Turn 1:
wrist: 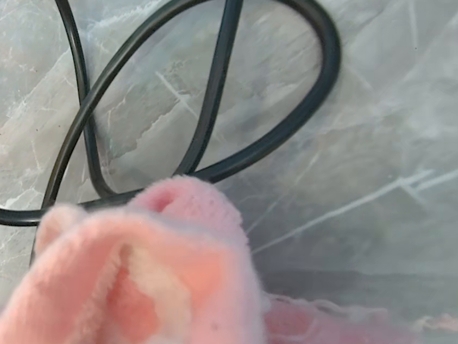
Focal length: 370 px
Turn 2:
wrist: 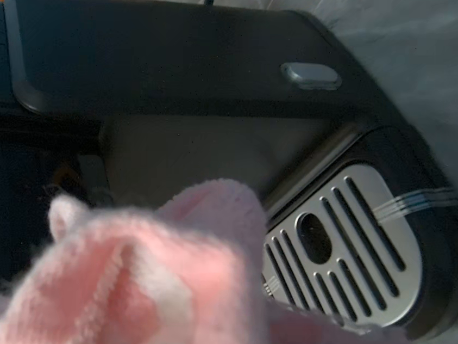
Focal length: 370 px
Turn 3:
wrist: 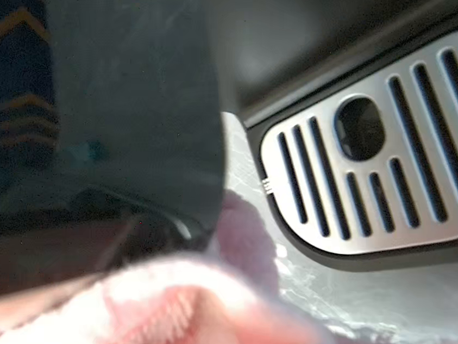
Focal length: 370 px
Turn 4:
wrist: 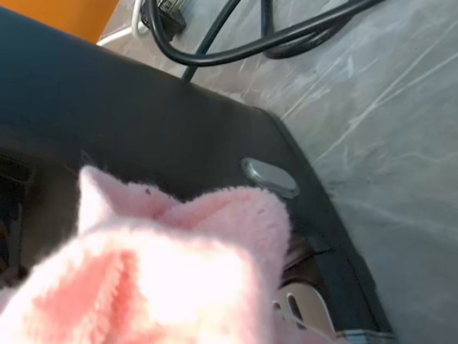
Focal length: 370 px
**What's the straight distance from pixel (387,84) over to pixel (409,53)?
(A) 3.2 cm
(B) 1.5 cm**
(B)

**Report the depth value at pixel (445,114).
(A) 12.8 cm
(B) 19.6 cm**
(B)

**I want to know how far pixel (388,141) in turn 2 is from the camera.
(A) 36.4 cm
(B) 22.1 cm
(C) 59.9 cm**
(B)

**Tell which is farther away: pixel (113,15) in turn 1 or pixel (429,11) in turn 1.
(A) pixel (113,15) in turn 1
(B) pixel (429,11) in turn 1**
(A)

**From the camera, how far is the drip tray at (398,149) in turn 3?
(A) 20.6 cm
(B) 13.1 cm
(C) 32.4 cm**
(A)

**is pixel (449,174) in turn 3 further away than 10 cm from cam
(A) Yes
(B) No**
(A)

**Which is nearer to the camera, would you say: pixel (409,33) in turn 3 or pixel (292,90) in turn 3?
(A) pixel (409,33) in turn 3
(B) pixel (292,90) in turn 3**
(A)

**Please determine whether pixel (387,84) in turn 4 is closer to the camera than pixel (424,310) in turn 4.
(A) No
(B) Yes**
(A)

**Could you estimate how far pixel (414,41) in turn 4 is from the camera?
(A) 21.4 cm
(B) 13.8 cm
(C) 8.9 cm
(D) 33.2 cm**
(A)

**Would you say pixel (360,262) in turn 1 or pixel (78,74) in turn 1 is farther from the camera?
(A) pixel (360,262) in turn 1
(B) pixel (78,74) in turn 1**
(B)

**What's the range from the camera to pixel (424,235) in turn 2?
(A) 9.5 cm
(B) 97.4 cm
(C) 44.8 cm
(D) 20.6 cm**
(D)

